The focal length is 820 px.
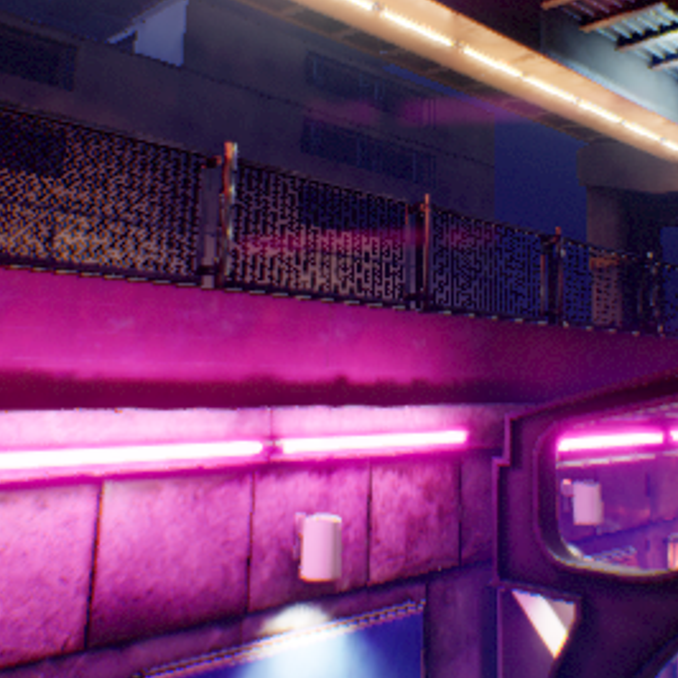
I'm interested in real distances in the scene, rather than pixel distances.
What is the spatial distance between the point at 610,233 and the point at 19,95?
20755 millimetres

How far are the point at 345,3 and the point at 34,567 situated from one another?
510 inches

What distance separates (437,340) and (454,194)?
108 ft

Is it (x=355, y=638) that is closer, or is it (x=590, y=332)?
(x=355, y=638)

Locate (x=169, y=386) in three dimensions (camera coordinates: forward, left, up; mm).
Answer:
(6130, 1179, -273)

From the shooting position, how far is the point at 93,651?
5793mm

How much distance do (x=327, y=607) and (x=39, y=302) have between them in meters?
3.37

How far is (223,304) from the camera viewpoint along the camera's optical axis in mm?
6419

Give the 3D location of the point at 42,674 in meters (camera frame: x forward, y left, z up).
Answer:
(5.58, 1.74, -1.92)

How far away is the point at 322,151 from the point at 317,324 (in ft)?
96.3

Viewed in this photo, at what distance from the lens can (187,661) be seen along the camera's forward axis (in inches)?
241

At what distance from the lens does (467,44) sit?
17.2 m

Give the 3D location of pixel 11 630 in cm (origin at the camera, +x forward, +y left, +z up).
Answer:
(542, 188, -163)

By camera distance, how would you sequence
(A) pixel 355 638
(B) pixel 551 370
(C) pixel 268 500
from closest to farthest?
1. (C) pixel 268 500
2. (A) pixel 355 638
3. (B) pixel 551 370

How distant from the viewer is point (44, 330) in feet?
18.2

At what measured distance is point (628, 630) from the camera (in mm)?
6562

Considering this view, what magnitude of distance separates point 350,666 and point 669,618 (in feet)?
8.14

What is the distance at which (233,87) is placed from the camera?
31.2 meters

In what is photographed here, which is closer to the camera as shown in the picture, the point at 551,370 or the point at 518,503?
the point at 518,503

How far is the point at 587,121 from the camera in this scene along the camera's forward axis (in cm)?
2209

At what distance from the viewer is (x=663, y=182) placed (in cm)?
2690

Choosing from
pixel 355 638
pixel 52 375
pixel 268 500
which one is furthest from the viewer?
pixel 355 638
